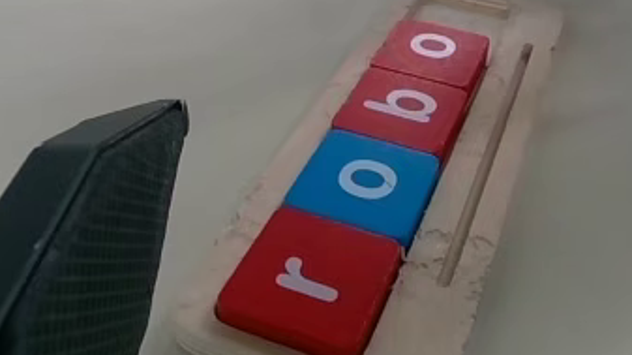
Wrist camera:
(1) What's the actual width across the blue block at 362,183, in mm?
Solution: 34 mm
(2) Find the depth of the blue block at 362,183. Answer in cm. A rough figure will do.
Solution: 19 cm
